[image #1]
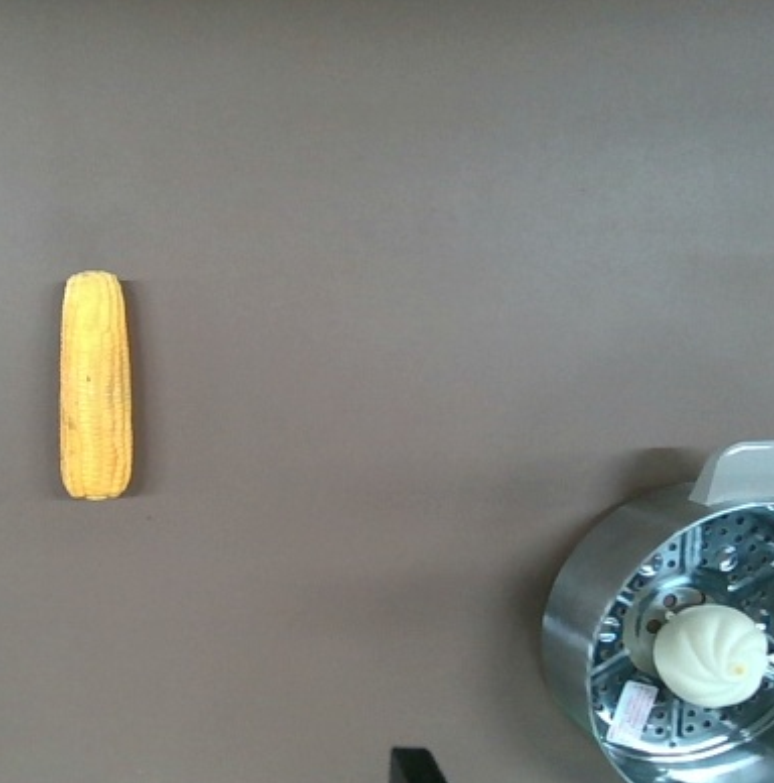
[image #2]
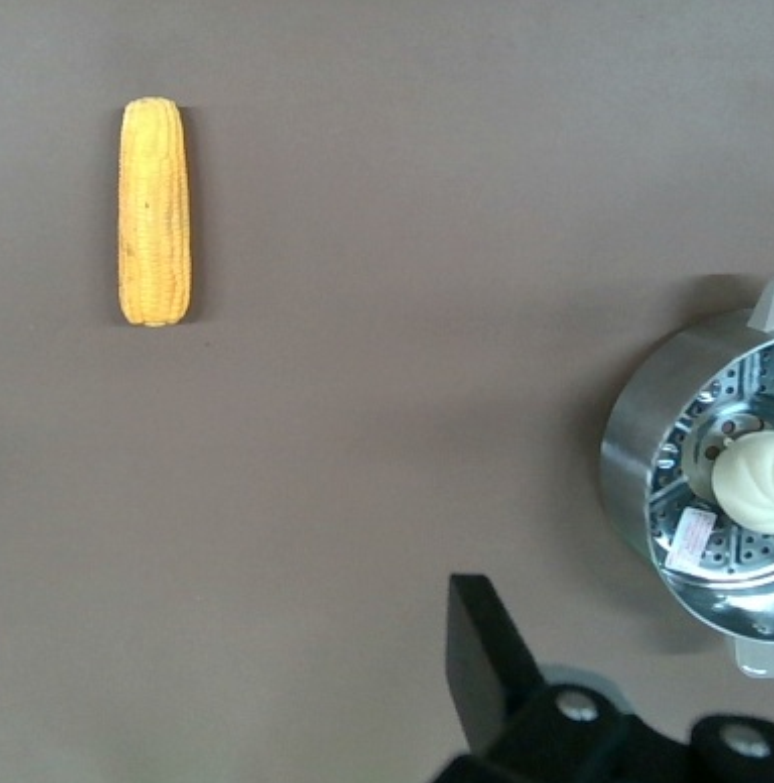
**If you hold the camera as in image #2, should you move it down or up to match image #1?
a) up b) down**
a

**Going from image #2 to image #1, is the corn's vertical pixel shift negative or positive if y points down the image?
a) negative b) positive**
b

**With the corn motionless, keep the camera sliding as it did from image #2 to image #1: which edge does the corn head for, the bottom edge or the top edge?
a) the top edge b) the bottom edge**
b

